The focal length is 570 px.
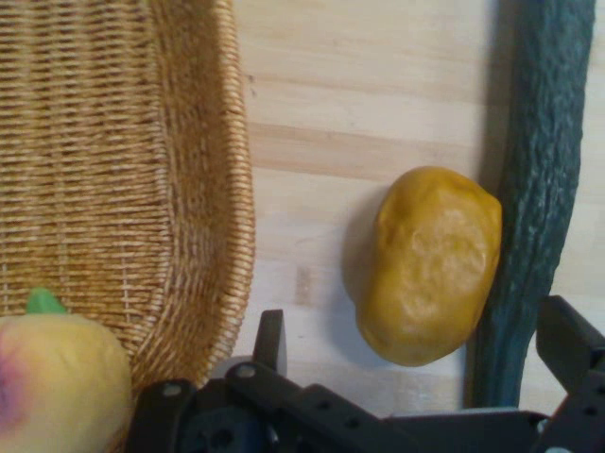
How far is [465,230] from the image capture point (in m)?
0.254

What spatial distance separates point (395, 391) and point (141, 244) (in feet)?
0.482

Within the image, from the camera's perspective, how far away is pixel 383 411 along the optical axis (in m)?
0.286

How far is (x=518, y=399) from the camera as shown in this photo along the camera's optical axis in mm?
281

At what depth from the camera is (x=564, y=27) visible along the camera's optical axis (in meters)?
0.277

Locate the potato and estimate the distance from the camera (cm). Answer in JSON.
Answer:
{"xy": [429, 263], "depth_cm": 25.0}

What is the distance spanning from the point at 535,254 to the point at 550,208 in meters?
0.023

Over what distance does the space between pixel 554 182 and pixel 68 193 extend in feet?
0.777

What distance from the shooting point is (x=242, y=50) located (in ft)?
1.013

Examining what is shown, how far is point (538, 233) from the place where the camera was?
270 millimetres

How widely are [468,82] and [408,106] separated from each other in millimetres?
35

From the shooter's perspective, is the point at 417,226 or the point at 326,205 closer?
the point at 417,226

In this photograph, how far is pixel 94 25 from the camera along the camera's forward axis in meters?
0.302

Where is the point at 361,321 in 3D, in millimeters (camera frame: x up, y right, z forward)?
(-44, 27, 260)

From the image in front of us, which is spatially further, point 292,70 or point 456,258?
point 292,70

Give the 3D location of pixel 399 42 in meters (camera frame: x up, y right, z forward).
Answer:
(0.100, 0.052, 0.313)

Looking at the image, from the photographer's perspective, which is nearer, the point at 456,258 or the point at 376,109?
the point at 456,258

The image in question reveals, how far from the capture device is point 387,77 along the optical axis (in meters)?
0.310
